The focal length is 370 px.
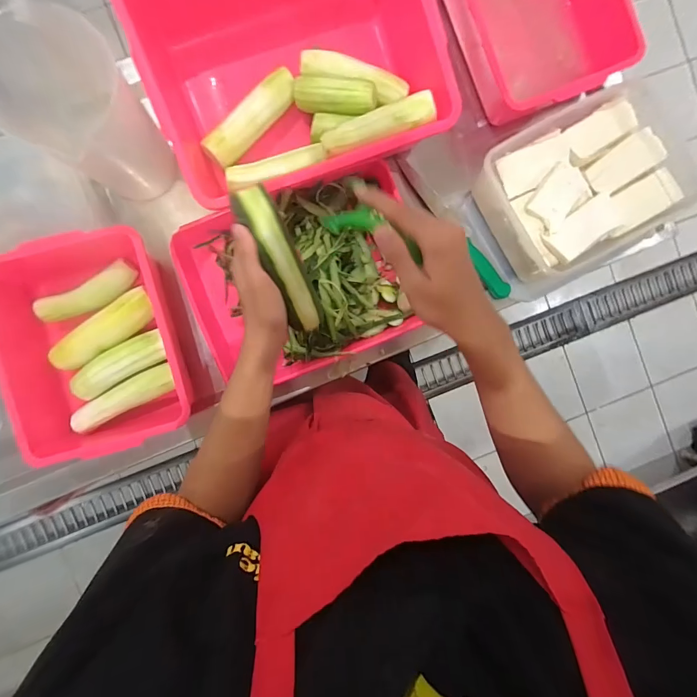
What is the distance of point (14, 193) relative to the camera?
1.833ft

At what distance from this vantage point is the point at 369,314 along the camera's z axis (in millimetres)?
611

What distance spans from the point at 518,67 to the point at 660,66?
5.068ft

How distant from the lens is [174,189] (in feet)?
2.100

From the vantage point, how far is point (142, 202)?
24.36 inches

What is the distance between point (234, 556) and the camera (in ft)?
0.846

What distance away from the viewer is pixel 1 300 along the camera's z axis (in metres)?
0.541

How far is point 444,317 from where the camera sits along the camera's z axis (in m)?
0.343

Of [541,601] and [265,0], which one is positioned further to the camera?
[265,0]

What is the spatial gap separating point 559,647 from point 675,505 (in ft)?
6.118

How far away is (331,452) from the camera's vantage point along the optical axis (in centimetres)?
40.6

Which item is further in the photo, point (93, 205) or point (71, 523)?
point (71, 523)

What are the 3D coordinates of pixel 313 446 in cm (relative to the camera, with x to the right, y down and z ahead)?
(-4.1, 11.2, 43.2)

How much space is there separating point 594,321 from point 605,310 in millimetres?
68

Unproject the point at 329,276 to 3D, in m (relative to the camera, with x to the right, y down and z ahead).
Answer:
(-0.029, -0.108, 0.560)

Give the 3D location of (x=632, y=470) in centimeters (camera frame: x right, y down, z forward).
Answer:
(116.3, 49.9, 153.3)

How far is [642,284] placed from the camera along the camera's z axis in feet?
5.112

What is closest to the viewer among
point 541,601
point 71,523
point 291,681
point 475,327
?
point 291,681

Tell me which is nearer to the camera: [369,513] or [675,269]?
[369,513]

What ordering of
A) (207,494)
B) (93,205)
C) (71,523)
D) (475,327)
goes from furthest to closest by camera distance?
(71,523)
(93,205)
(207,494)
(475,327)

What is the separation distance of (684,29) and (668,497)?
1.867 meters

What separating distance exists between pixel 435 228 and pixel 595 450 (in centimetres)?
166.3

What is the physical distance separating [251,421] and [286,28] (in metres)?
0.638
